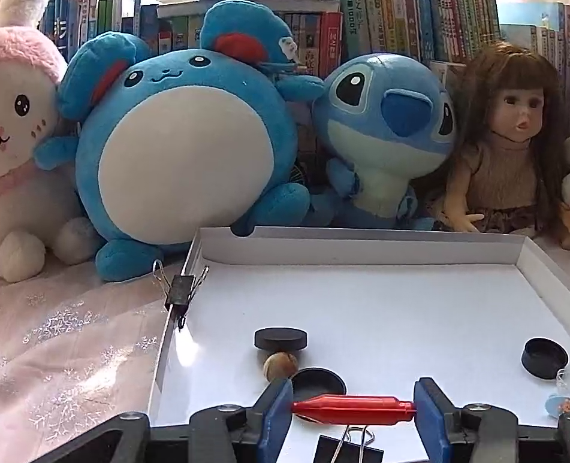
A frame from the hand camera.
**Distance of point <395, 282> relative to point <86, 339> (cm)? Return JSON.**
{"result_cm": 24.2}

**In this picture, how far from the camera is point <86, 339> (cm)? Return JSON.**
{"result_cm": 28.1}

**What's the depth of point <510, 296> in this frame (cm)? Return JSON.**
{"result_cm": 33.9}

